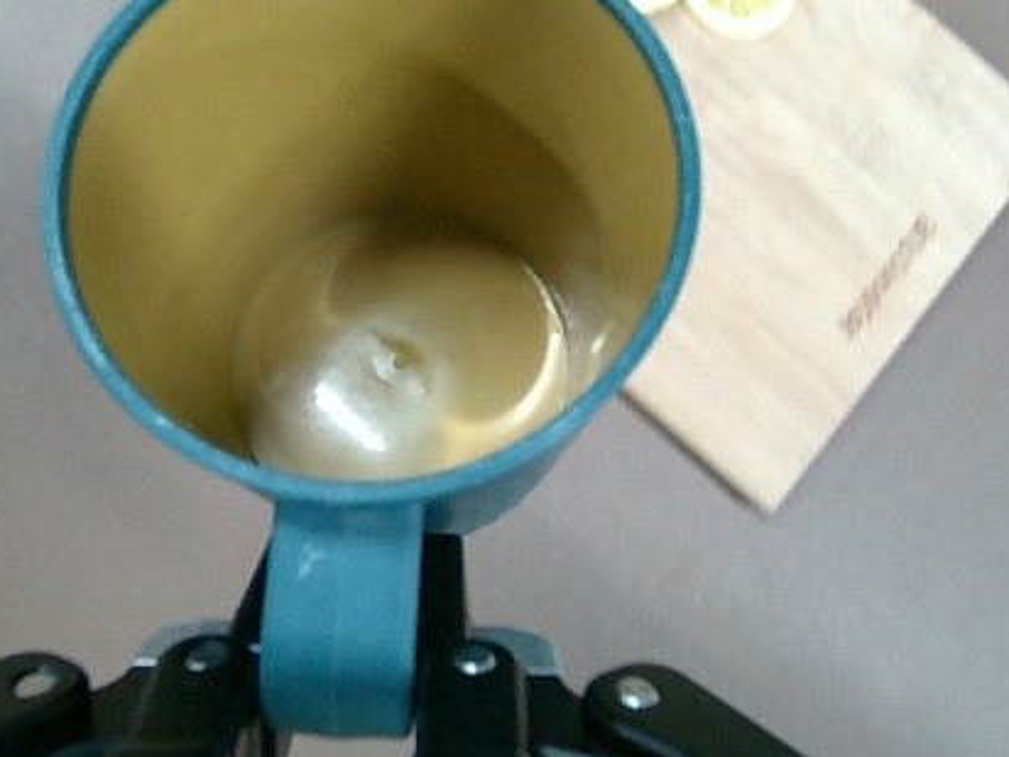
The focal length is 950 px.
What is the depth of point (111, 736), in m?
0.11
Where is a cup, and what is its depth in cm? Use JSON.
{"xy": [375, 155], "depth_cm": 18.2}
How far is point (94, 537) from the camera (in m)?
0.40
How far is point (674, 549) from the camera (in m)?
0.42
